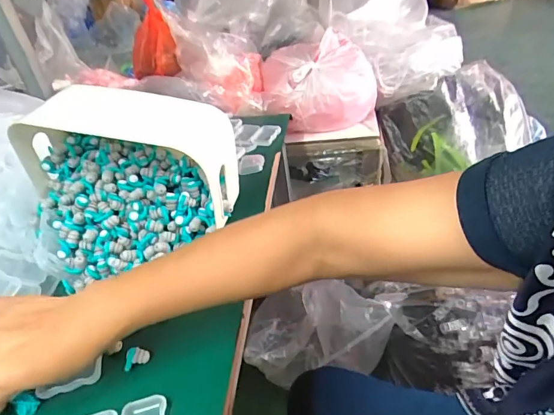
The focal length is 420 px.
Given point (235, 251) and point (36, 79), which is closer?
point (235, 251)

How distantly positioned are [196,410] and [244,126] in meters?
0.492

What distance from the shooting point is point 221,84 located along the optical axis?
811 millimetres

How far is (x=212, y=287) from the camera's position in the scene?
13.80 inches

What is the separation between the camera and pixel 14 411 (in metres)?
0.376

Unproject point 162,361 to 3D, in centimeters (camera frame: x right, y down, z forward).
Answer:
(-10.9, 14.7, 40.9)

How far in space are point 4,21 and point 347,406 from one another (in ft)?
2.813

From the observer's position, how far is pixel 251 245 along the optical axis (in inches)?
13.79

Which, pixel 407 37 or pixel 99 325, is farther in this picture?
pixel 407 37

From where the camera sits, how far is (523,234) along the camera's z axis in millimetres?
256

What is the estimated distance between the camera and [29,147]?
494mm

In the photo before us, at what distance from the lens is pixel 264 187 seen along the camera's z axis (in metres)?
0.645

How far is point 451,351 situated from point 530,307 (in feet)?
2.119

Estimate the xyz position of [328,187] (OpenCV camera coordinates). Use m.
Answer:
(0.114, -0.045, 0.930)

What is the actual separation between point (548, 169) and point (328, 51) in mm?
651

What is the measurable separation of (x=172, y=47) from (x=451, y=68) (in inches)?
24.55

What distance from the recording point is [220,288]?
35.2 cm

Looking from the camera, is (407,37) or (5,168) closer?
(5,168)

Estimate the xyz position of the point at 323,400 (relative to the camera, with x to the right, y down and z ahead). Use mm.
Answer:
(66, 275, 597)

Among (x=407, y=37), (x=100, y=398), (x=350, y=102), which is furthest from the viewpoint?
(x=407, y=37)

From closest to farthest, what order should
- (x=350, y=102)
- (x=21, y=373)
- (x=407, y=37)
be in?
(x=21, y=373), (x=350, y=102), (x=407, y=37)

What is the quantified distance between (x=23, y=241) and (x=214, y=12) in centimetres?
73.5

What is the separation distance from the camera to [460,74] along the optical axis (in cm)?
88.7
